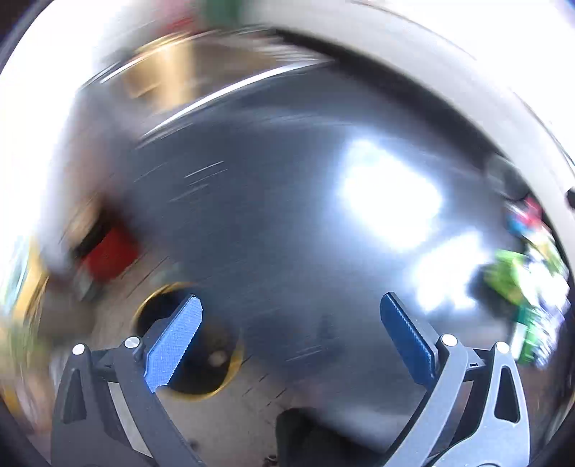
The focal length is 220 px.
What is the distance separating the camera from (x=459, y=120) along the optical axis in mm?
314

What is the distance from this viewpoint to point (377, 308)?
18.6 cm

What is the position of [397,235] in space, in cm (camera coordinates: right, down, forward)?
(11.9, 0.1, 21.9)

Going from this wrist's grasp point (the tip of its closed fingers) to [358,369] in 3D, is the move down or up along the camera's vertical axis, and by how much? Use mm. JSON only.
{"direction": "down", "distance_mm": 86}

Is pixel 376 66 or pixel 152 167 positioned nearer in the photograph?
pixel 152 167

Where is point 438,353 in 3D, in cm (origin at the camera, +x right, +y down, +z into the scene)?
(5.9, 4.7, 6.2)

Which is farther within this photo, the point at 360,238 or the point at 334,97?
the point at 334,97

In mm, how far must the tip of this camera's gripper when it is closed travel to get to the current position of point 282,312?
51

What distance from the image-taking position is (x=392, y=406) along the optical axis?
0.15 m

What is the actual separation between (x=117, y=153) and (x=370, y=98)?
17.58 inches

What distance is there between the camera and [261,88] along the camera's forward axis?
0.31 m

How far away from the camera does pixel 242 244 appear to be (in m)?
0.19

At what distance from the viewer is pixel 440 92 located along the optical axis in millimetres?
306

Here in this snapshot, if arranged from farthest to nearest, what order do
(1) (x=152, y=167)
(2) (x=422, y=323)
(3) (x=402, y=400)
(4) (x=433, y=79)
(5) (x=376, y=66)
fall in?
(5) (x=376, y=66)
(4) (x=433, y=79)
(1) (x=152, y=167)
(3) (x=402, y=400)
(2) (x=422, y=323)

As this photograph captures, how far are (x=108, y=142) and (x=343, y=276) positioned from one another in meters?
0.38

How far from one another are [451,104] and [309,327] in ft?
1.62

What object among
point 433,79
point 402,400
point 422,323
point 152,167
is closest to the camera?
point 422,323

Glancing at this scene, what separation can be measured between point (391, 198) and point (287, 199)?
0.12 meters

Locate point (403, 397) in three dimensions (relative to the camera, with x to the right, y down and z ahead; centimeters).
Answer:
(11.7, 16.4, 15.3)

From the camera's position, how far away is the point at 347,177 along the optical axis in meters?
0.24

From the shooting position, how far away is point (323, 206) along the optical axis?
0.22m

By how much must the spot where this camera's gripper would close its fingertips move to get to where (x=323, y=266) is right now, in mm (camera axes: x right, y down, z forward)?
(32, -7, 62)

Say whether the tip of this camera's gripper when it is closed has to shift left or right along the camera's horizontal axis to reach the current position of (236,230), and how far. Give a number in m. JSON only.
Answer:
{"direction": "left", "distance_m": 0.046}

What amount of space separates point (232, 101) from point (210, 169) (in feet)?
0.47

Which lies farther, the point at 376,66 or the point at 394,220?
the point at 376,66

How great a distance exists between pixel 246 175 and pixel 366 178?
0.14 metres

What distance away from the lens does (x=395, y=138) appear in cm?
29.8
